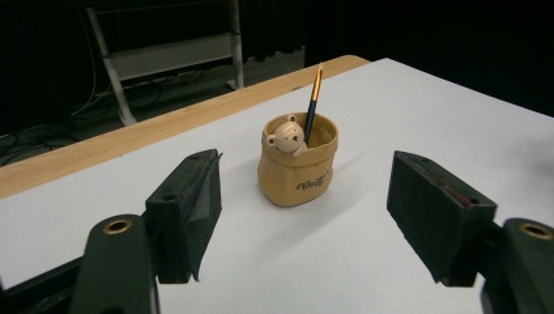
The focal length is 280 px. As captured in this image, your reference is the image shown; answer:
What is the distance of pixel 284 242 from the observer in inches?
11.01

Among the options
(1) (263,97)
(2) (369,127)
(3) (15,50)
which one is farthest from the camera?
(3) (15,50)

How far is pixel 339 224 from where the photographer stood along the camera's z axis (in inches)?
11.73

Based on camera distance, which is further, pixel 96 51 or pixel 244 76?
pixel 244 76

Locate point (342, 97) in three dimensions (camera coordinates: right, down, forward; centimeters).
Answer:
(11.8, -10.8, 51.0)

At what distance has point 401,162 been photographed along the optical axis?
0.311 ft

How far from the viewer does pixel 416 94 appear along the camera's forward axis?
523 mm

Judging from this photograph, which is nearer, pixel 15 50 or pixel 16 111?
pixel 15 50

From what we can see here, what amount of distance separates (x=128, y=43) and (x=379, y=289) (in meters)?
1.883

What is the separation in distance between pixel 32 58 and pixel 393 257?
1533 mm

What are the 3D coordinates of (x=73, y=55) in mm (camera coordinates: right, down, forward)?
(-1142, -570, 1577)

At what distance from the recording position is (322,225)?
296mm

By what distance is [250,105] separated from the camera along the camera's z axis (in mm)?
520

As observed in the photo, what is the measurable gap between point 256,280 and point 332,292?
6.6 centimetres

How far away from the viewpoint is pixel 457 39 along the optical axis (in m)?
0.750

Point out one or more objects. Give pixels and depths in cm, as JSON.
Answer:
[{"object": "holder", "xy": [297, 170], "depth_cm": 27.9}]

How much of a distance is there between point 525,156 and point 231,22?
5.252 ft

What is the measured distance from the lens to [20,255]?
0.258 meters
